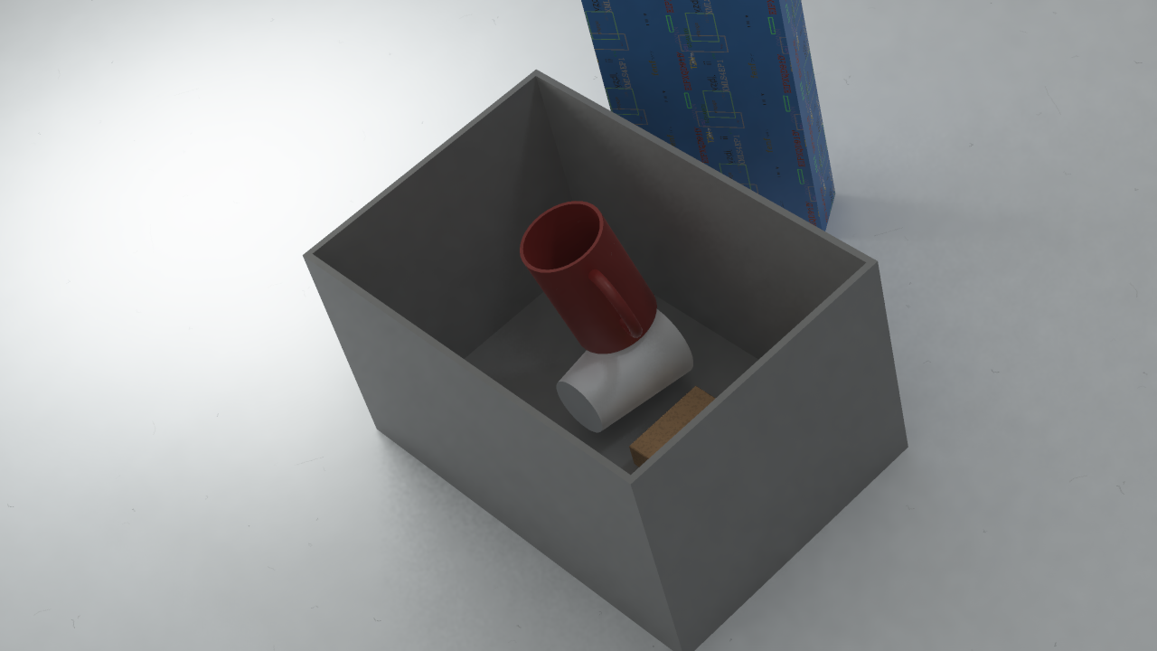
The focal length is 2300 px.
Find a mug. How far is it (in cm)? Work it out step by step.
Location: (589, 283)
Endpoints: (544, 211), (633, 344)
Apparent span = √((633 − 544)² + (344 − 211)²) = 160 px
Real span ≈ 13.0 cm
Distance from the camera = focal length × real span ÷ apparent span = 2300 × 13.0 ÷ 160 = 186.9 cm
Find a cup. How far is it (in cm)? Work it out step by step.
Location: (625, 376)
Endpoints: (567, 409), (679, 333)
Apparent span = √((679 − 567)² + (409 − 333)²) = 135 px
Real span ≈ 11.2 cm
Distance from the camera = focal length × real span ÷ apparent span = 2300 × 11.2 ÷ 135 = 190.8 cm
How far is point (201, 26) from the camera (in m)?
2.42
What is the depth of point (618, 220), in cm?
197.9
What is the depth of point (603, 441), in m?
1.92
